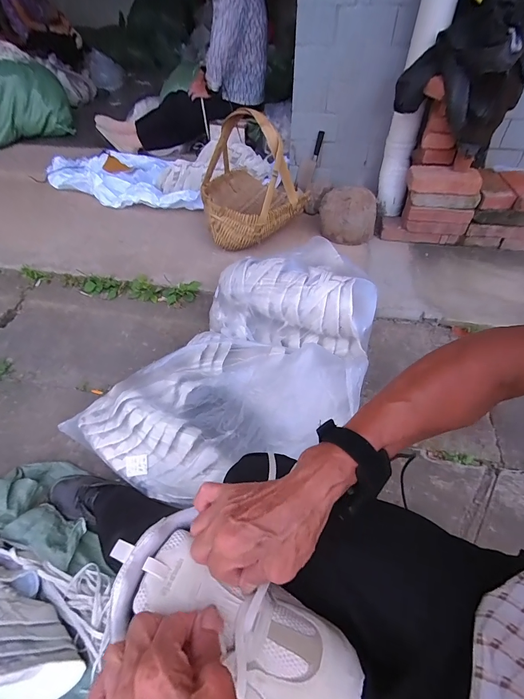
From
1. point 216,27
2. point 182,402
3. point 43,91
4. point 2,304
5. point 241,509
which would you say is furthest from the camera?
point 43,91

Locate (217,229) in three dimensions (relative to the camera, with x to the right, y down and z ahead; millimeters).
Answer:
(-176, -471, 1290)

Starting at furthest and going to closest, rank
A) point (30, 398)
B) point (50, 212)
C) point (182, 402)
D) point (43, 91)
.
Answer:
point (43, 91) → point (50, 212) → point (30, 398) → point (182, 402)

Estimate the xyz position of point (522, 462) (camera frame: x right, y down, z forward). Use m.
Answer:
(0.658, 0.285, 0.830)

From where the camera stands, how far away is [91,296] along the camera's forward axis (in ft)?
4.12

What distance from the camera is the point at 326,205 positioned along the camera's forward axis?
1353 mm

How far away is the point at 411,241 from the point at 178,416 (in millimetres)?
1230

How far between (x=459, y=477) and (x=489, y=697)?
2.142 ft

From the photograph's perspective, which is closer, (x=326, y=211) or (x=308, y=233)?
(x=326, y=211)

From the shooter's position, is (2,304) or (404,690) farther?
(2,304)

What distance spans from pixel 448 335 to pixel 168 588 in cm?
110.1

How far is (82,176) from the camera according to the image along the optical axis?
67.82 inches

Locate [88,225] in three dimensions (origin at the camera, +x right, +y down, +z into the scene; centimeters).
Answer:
(-86.6, -62.0, 164.4)

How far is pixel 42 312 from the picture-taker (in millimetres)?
1217

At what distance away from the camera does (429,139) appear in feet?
3.86

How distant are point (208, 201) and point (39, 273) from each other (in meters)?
0.73

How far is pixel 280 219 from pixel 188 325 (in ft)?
1.81

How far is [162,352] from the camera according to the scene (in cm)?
109.7

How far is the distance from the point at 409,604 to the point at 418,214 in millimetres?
1353

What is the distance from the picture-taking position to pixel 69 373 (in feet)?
3.43

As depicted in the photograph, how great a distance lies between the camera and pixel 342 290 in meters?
0.85

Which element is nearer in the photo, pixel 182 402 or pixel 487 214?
pixel 182 402

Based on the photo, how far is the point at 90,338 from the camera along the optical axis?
3.724 ft
